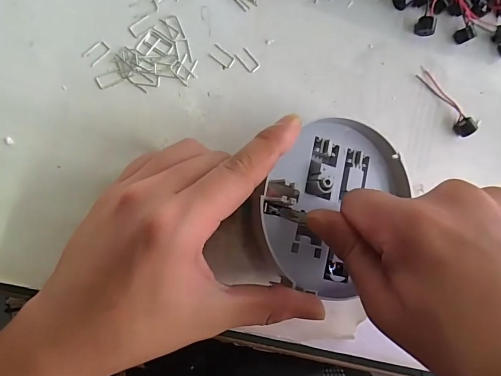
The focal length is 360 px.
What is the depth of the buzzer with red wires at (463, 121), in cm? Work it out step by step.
Endpoints: (415, 75), (472, 134)
Actual size ≈ 5.7 cm
Size in the image = √((472 − 415)² + (134 − 75)²) = 82 px
Depth = focal length × actual size / size in the image = 360 × 5.7 / 82 = 25.0 cm
